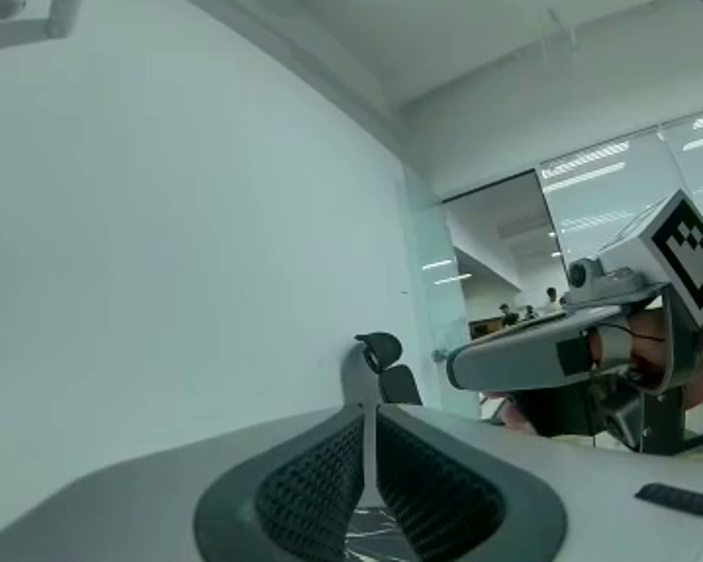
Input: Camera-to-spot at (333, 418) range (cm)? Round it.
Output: 10 cm.
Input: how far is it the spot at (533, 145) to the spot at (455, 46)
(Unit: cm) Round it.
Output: My estimate is 112 cm.
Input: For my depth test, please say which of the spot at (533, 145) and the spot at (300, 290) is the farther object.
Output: That would be the spot at (533, 145).
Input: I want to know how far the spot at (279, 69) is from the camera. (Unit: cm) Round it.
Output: 132 cm or so.
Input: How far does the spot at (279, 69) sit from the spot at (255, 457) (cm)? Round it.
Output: About 173 cm apart.
